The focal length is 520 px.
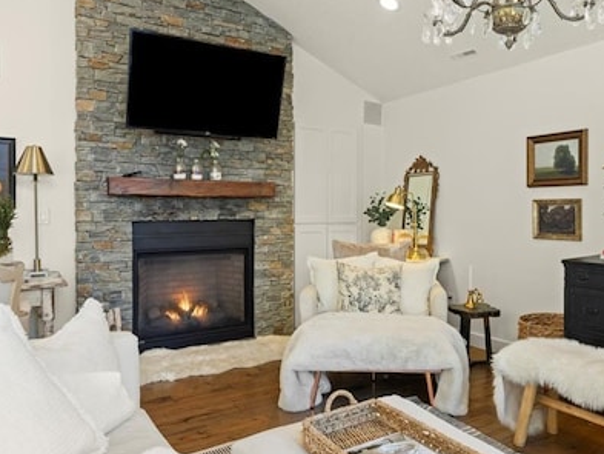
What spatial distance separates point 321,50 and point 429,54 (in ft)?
3.67

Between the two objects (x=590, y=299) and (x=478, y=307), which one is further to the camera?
(x=478, y=307)

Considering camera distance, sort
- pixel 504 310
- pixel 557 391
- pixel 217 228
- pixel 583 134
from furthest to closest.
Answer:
pixel 217 228 → pixel 504 310 → pixel 583 134 → pixel 557 391

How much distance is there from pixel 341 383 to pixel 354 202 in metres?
2.10

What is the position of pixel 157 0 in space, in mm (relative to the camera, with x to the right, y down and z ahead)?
(-1141, -1818, 4364)

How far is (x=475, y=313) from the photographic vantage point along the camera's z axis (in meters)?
3.60

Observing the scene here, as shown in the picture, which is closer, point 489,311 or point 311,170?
point 489,311

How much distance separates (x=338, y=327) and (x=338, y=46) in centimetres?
268

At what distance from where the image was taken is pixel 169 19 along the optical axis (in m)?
4.41

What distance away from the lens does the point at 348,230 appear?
5.19 metres

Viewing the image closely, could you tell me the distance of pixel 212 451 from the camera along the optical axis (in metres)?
2.59

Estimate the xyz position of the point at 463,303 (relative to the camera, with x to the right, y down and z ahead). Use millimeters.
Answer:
(1338, 636, 4210)

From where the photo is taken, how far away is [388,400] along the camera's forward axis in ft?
6.82

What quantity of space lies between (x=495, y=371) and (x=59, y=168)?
3.37 meters

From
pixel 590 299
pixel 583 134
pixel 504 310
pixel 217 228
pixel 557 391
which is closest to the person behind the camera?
pixel 557 391

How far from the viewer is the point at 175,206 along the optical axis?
4516 millimetres

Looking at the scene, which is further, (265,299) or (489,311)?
(265,299)

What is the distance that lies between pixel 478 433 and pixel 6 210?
313cm

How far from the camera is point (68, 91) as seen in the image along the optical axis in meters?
4.14

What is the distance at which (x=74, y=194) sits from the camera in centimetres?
417

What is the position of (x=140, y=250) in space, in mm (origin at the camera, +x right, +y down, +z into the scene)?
(-1276, 183, 4419)

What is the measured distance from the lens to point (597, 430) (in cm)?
264

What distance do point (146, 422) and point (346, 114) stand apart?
3.84 meters
